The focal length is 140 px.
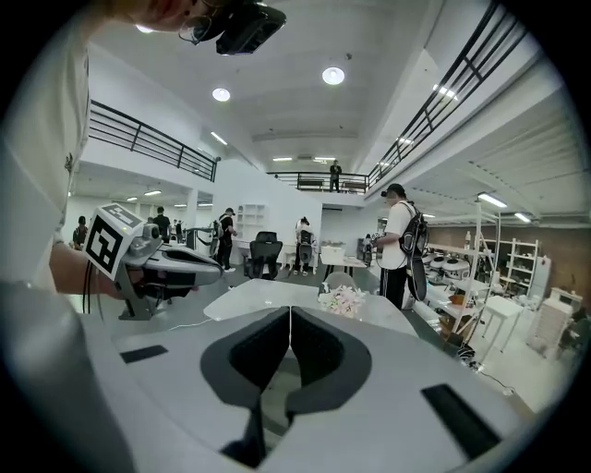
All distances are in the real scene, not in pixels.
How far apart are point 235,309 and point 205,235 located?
3773 mm

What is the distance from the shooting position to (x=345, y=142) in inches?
240.47

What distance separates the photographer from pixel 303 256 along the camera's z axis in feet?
11.574

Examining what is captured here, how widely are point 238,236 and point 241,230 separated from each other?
245 mm

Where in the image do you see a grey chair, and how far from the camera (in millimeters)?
[340, 279], 1413 millimeters

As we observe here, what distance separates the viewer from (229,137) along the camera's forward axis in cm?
539.7

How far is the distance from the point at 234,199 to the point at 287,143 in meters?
4.795

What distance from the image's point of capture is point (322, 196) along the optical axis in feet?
17.612

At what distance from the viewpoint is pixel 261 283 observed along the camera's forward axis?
114.2 cm

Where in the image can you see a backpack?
(416, 237)

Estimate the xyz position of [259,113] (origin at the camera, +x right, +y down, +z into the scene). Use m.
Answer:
(-1.459, -5.318, 4.613)

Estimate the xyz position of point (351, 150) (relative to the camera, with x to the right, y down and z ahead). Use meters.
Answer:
(3.190, -4.939, 6.642)

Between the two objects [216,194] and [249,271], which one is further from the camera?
[216,194]

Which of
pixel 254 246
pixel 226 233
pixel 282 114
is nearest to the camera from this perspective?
pixel 254 246

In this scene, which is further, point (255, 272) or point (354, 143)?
point (354, 143)

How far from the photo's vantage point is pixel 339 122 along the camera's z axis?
15.828ft

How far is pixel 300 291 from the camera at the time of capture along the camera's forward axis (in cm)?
102.7

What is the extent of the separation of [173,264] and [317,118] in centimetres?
706.7

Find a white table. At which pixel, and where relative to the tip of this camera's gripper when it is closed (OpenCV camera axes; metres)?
(268, 297), offset (-0.164, 0.341, 0.784)

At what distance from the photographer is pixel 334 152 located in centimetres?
713.2
